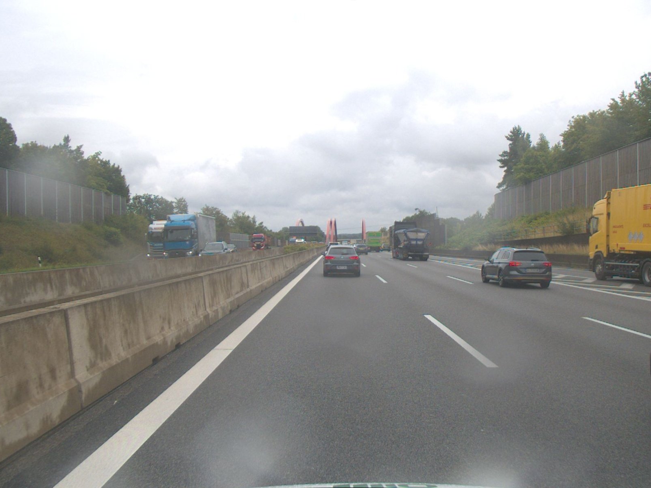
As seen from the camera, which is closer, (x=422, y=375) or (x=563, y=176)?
(x=422, y=375)

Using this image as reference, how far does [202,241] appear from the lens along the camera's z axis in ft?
186

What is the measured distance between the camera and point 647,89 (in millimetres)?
51802

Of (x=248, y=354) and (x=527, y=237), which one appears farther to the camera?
(x=527, y=237)

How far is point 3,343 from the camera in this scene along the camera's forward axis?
4.81 metres

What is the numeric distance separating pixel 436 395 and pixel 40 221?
2881 inches

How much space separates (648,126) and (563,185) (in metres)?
25.7

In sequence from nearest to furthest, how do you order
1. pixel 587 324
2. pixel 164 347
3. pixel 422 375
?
pixel 422 375, pixel 164 347, pixel 587 324

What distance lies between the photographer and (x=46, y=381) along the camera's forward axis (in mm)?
5463

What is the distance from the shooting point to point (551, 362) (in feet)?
27.8

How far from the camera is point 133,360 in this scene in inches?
293

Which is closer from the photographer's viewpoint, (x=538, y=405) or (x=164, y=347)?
(x=538, y=405)

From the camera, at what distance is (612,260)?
29.6 m

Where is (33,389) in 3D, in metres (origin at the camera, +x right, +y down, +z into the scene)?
(-2.24, 1.07, 5.16)

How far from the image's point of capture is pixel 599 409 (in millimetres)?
6066

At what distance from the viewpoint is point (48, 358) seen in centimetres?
551

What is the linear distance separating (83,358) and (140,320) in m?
1.84

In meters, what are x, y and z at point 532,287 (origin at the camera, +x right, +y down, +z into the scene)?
(7.13, 1.43, 22.41)

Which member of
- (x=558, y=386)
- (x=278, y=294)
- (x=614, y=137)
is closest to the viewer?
(x=558, y=386)

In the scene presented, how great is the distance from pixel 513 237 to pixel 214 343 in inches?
2625

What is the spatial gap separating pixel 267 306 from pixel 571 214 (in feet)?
182

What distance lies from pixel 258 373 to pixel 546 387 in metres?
3.22

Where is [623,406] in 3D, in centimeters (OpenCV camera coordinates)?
(284, 148, 617)
